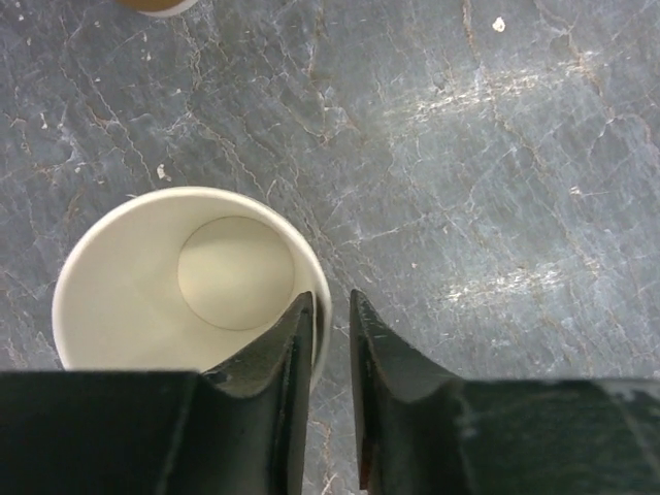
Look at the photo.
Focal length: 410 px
1. Tell me the distance between point (34, 124) and point (382, 341). Measure in cm.
25.3
2. Tell me the distance between point (88, 95) and point (638, 364). Measure in cm.
35.4
3. Tell me the distance between point (246, 334) and point (520, 292). Measure in cm.
15.5
4. between point (382, 341) and point (520, 292) which is further from camera
point (520, 292)
5. What's the camera's distance to point (327, 414)? Measure in cm.
24.5
6. Estimate the distance between the camera and point (246, 334). Measure in cm.
22.1
7. Range to point (638, 364)? Measure in cm.
22.9
